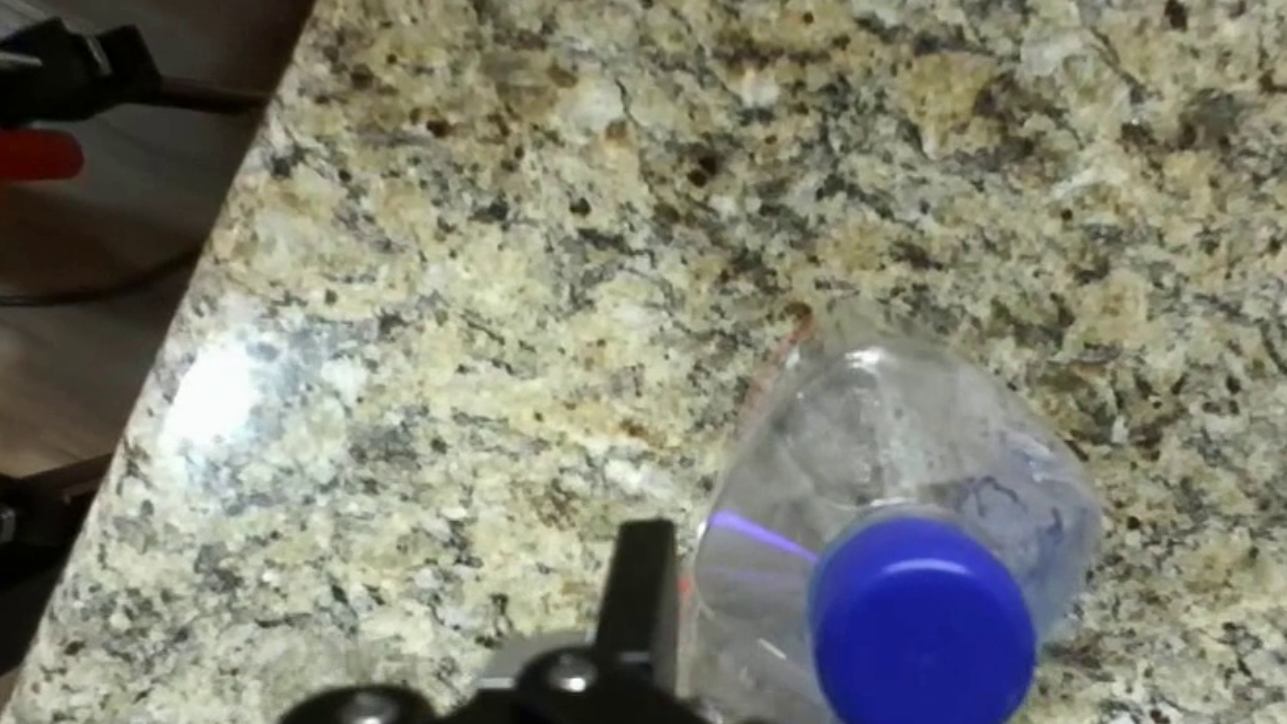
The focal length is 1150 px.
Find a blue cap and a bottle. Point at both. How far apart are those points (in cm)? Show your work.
Blue cap: at (918, 605), depth ≈ 15.0 cm
Bottle: at (903, 526), depth ≈ 16.0 cm
Difference in the image plane ≈ 1.0 cm
Depth difference = 16.0 - 15.0 = 1.0 cm
Straight-line distance = sqrt(difference in the image plane^2 + depth difference^2) = sqrt(1.0^2 + 1.0^2) = 1.4 cm
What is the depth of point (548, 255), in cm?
32.0
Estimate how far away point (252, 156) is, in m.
0.32
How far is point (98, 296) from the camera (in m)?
1.19
